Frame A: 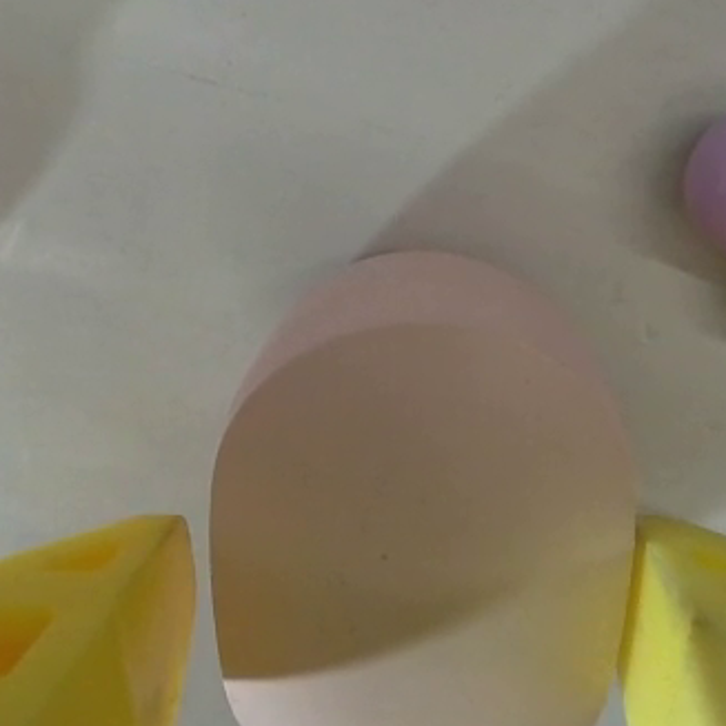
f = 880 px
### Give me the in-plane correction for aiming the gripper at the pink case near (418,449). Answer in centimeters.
Right: 0.1 centimetres and up: 2.1 centimetres

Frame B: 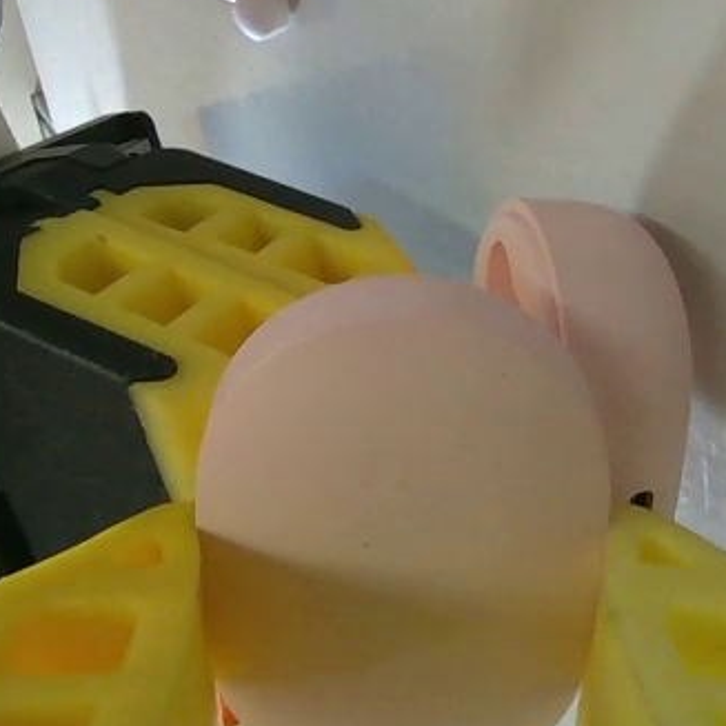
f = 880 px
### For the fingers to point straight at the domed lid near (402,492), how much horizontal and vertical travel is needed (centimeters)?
Left: 0.0 centimetres and up: 1.8 centimetres

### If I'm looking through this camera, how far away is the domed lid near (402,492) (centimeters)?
~7.7 centimetres

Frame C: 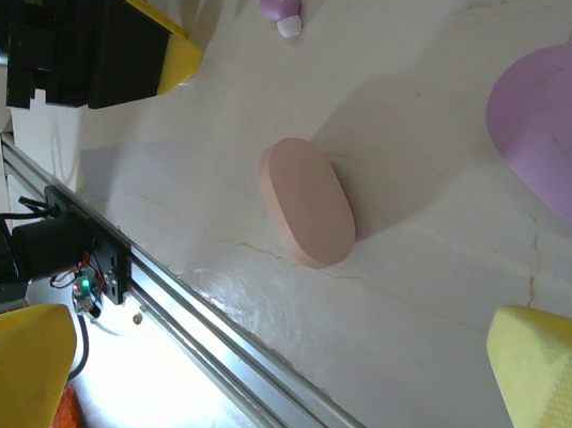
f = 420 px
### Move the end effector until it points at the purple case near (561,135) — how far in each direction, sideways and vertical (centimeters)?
Right: 8.1 centimetres and up: 2.9 centimetres

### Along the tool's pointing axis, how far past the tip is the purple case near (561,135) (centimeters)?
~4.5 centimetres

